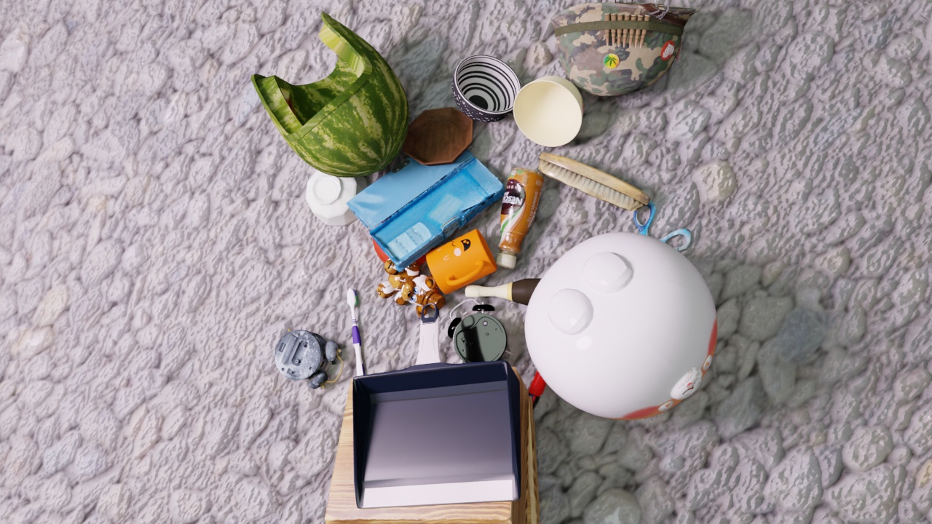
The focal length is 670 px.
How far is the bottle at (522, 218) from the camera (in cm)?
112.1
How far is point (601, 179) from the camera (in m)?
1.079
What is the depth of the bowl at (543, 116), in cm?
112.0
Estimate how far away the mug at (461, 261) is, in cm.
110.7
